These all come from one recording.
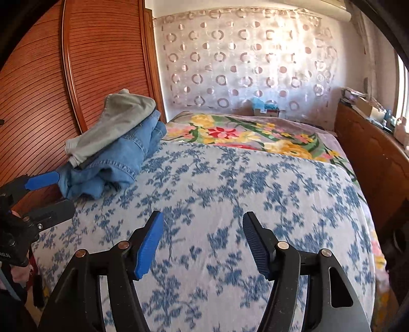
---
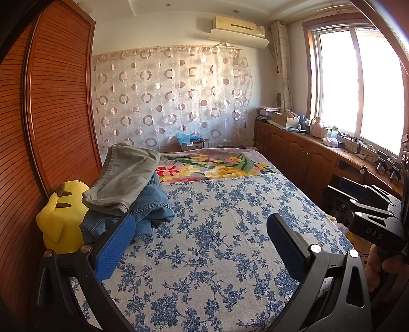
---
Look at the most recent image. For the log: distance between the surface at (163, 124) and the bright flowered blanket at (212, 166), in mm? about 1141 millimeters
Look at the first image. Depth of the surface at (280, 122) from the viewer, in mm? about 1180 millimeters
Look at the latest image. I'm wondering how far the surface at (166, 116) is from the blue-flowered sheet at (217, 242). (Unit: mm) about 2006 millimeters
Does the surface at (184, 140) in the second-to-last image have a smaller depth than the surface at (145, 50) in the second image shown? yes
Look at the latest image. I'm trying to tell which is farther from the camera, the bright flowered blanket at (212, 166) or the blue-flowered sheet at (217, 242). the bright flowered blanket
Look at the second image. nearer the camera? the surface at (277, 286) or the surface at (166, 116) the surface at (277, 286)
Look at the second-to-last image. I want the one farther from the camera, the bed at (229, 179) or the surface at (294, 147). the surface at (294, 147)
